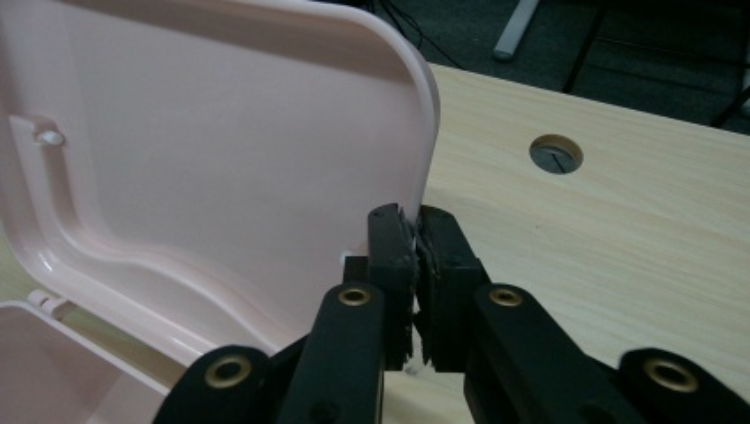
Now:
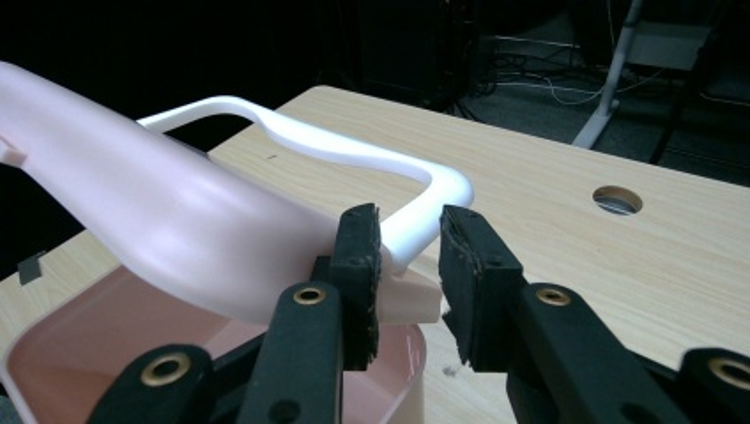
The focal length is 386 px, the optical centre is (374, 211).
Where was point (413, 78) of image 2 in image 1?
out of view
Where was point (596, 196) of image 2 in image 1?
[533, 148]
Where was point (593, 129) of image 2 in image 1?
[523, 15]
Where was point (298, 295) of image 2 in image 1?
on the gripper
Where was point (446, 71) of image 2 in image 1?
out of view
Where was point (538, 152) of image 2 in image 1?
[466, 94]
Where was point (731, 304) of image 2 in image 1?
[670, 278]
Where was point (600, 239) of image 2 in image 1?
[539, 210]
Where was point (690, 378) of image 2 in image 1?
on the gripper
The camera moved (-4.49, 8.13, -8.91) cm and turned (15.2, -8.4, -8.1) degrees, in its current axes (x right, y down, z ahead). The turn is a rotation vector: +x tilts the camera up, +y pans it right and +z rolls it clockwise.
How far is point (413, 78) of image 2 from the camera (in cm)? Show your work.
In image 1: out of view, so can't triangulate
Estimated depth: about 172.2 cm
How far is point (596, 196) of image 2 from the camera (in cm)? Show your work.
In image 1: (533, 148)
Lens distortion: small
Corrected for the turn = (533, 148) rotated by (-15.2, 8.4, 8.1) degrees = (605, 279)
Parallax in y = 279 - 196 = 83 px
Pixels from centre = 279 - 211 = 68 px
Depth = (focal length * move down - pixels from centre * move ahead) / parallax = (386 * 8.13 - 68 * (-8.91)) / 83 = (3138.18 - (-605.88)) / 83 = 3744.06 / 83 = 45.1 cm
